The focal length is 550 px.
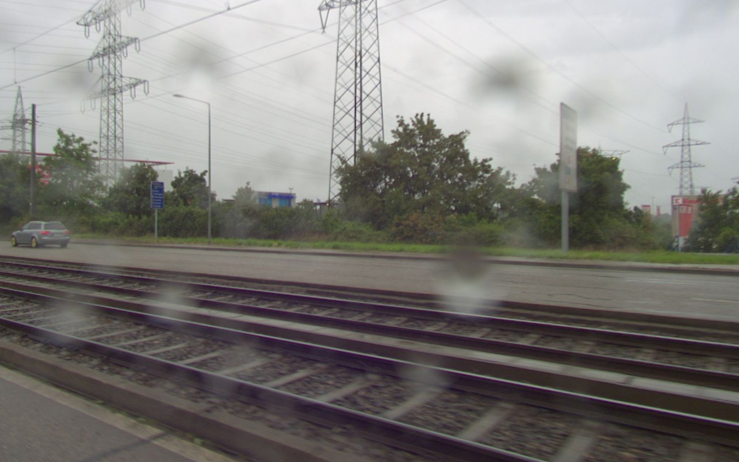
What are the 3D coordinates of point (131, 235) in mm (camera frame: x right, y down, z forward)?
(-17616, 355, 38726)

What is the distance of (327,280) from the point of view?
13785mm

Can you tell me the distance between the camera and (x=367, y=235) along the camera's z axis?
3282 cm

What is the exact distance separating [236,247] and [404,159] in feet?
41.1

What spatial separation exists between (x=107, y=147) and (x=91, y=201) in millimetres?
23997

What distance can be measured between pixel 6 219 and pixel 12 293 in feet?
150

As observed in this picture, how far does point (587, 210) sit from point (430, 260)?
11.9 m

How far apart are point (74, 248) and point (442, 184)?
73.4 ft

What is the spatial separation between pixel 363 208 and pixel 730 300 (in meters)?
25.4

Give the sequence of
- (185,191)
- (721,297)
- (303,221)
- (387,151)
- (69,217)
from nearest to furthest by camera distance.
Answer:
(721,297) → (303,221) → (387,151) → (69,217) → (185,191)

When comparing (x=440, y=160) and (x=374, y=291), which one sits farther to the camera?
(x=440, y=160)

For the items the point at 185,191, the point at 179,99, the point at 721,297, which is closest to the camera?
the point at 721,297

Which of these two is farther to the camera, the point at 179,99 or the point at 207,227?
the point at 207,227

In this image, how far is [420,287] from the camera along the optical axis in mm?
12364

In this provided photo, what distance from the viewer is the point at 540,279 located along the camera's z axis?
15.0 metres

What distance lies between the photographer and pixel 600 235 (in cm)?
2887

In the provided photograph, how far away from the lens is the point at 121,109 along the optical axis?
68757mm

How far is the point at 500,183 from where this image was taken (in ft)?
130

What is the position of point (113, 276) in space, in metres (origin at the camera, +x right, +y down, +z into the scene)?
(-7.16, 1.28, 14.64)

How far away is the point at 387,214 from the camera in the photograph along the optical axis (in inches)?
1402

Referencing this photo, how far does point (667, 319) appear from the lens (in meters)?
8.00

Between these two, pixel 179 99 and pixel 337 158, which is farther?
pixel 337 158

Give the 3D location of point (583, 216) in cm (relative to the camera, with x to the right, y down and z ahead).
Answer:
(1092, -79, 2971)
